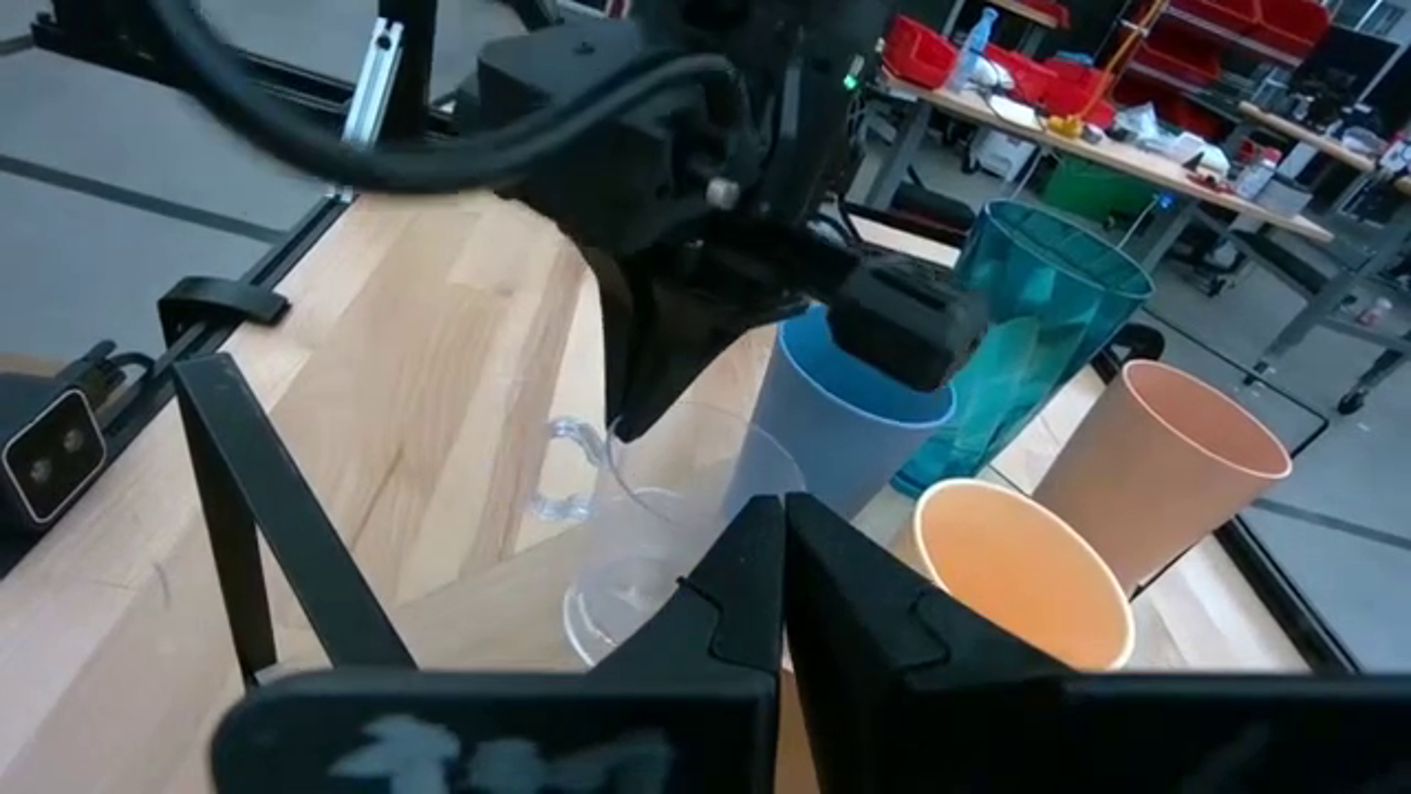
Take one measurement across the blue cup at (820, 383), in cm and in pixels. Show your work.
Actual span: about 6.8 cm
Edges: (777, 342), (901, 461)
Span in pixels = sqrt((901 - 777)^2 + (461 - 342)^2) = 172 px
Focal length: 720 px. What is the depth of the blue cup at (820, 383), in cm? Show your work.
Depth = focal length * actual span / span in pixels = 720 * 6.8 / 172 = 28.5 cm
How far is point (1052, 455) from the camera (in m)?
0.590
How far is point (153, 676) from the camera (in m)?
0.261
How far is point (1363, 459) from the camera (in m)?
2.999
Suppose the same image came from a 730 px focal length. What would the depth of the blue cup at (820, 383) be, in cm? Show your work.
Depth = focal length * actual span / span in pixels = 730 * 6.8 / 172 = 28.9 cm
